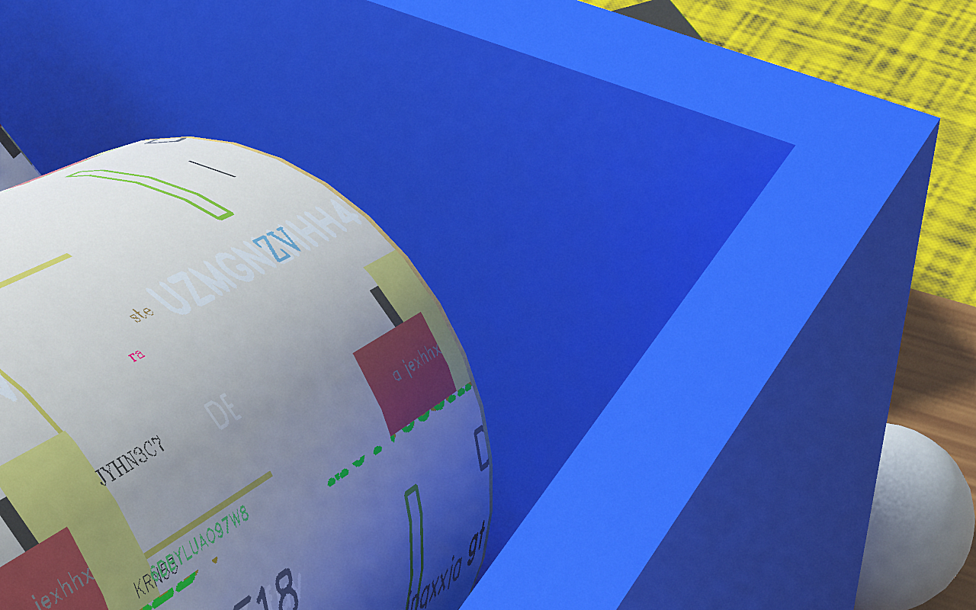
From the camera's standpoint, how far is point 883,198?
0.811ft

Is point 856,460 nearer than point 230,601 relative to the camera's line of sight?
No

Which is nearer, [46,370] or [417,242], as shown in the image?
[46,370]

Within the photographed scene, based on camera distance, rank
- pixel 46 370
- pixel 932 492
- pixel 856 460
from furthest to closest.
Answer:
1. pixel 932 492
2. pixel 856 460
3. pixel 46 370

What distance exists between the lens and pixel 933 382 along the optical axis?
39.3 centimetres

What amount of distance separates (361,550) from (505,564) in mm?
21

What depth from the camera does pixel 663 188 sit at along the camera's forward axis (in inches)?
10.63

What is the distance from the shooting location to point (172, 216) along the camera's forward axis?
0.750 feet

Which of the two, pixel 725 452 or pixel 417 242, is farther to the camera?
pixel 417 242

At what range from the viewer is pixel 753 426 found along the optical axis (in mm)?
228

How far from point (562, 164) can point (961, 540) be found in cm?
10.6

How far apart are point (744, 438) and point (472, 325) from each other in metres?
0.09

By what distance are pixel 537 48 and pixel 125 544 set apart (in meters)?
0.10

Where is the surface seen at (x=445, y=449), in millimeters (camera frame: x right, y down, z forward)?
(-5, 16, 238)

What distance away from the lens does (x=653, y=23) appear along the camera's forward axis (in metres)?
0.42

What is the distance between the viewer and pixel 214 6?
292mm

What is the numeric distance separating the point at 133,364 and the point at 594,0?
0.29 meters

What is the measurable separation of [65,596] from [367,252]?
2.65 inches

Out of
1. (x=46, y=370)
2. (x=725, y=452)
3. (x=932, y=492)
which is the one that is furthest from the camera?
(x=932, y=492)

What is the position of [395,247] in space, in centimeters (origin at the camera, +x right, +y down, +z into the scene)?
(-1.1, -0.7, 24.5)

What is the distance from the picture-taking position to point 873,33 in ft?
1.54

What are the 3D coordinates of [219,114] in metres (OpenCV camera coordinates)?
(-0.038, -0.027, 0.306)

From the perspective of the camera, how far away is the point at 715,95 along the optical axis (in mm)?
261
